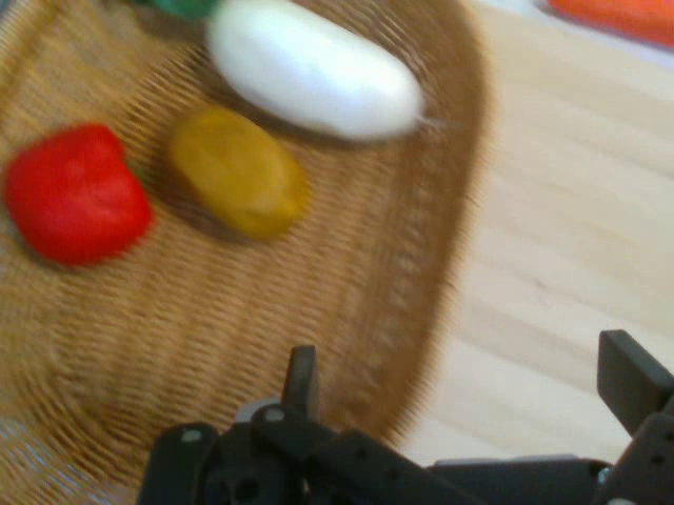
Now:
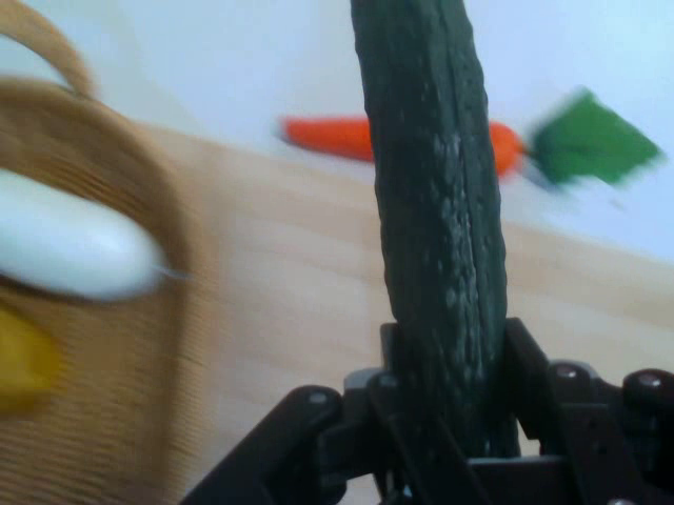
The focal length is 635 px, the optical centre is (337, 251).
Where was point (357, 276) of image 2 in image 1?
[618, 153]
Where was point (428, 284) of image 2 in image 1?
out of view
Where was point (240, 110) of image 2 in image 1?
out of view
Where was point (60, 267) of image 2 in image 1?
[326, 98]
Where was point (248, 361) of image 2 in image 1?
[491, 230]
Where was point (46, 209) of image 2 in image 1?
[319, 32]
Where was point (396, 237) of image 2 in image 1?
out of view
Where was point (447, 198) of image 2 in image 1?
out of view
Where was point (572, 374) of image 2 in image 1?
out of view
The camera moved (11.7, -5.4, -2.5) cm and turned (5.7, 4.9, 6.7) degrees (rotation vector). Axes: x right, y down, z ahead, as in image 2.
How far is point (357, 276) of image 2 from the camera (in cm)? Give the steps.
In image 1: (618, 153)
Lens distortion: small
With the camera's turn undone = (618, 153) rotated by (-5.7, -4.9, -6.7) degrees = (543, 191)
Parallax in x = 543 - 357 = 186 px
Pixels from centre = 543 - 337 = 206 px
Depth = (focal length * move right - pixels from centre * move ahead) / parallax = (635 * 11.7 - 206 * (-2.5)) / 186 = (7429.5 - (-515)) / 186 = 7944.5 / 186 = 42.7 cm
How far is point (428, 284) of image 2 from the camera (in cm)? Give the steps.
In image 1: out of view, so can't triangulate
Depth: about 15.0 cm
